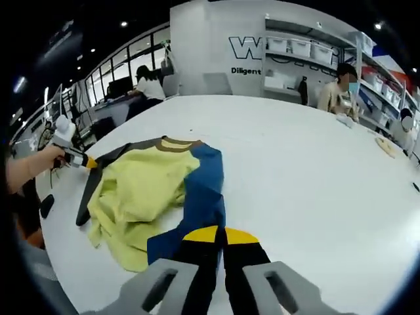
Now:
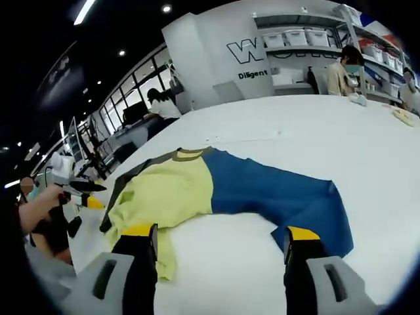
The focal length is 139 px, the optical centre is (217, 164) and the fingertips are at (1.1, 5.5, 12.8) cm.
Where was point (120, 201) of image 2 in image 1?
[101, 190]
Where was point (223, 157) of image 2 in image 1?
[212, 155]
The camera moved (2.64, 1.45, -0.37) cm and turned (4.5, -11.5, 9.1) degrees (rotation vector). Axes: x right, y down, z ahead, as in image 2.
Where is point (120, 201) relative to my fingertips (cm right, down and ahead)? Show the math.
Match in image 1: (101, 190)
Lens distortion: too large to triangulate
Depth by eye ≈ 25.3 cm
Right of the camera ≈ -22.3 cm
Down from the camera ≈ 8.5 cm
From the fingertips = (right, down, depth) - fingertips = (-22.3, 8.5, 25.3) - (1.1, 5.5, 12.8) = (-23.4, 3.0, 12.5) cm
Would closing now pinch that exact spot? no
